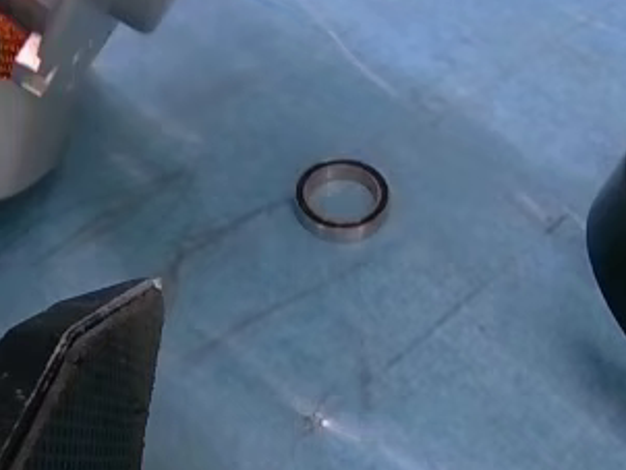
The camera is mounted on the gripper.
<question>Depth estimate for the spot at [502, 206], please. Reply in plain English.</question>
<answer>Estimated at 0.178 m.</answer>
<question>What's the camera's distance to the spot at [32, 232]? Reply in plain English.</question>
<answer>Estimated at 0.167 m.</answer>
<question>How far away does the spot at [251, 56] sit from the point where this was shot? Reply in plain English.</question>
<answer>The spot at [251, 56] sits about 0.204 m away.</answer>
